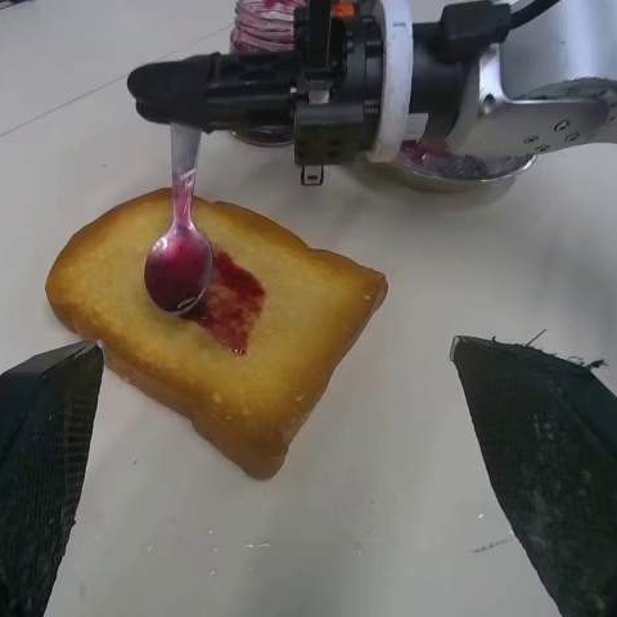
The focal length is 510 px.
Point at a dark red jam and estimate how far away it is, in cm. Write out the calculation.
Pixel: (232, 292)
Endpoints: (207, 293), (259, 314)
Span in the image = sqrt((259 - 207)^2 + (314 - 293)^2) = 56 px
Physical span ≈ 2.5 cm
Distance = focal length * physical span / span in the image = 510 * 2.5 / 56 = 22.8 cm
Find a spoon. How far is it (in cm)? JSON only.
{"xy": [180, 246], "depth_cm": 20.3}
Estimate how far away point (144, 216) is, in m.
0.254
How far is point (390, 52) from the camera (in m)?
0.195
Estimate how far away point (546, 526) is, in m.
0.072
